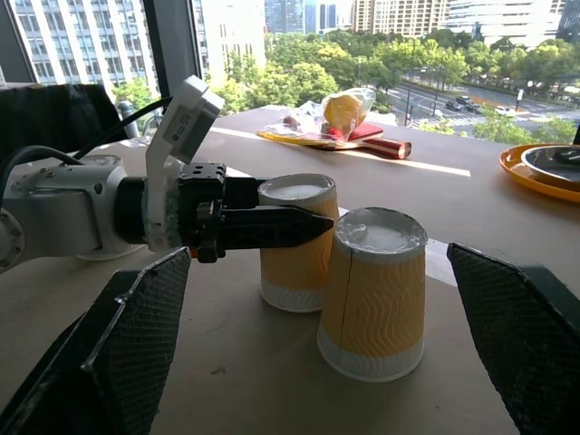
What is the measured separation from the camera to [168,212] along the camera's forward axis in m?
0.234

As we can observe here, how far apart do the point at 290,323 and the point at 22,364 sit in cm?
18.0

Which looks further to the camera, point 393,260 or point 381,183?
point 381,183

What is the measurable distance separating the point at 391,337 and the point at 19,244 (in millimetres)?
238

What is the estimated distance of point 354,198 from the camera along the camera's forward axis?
43.7 centimetres

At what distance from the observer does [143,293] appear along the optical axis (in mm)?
74

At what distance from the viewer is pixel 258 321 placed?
264 millimetres

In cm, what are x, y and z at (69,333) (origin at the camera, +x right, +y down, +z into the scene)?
(-3.7, 2.0, 6.2)

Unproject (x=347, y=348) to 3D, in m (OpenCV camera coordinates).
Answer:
(0.038, 0.079, 0.215)

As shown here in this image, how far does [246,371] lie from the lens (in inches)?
8.95

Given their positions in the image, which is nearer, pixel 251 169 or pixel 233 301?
pixel 233 301

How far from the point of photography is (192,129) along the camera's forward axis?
8.67 inches

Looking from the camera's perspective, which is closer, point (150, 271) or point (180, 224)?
point (150, 271)

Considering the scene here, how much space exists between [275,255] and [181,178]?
0.269ft

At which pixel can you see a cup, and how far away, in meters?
(297, 268), 0.253 meters

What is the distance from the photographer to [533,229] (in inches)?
13.71

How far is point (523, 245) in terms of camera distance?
0.327m

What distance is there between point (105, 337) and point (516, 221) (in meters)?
0.404
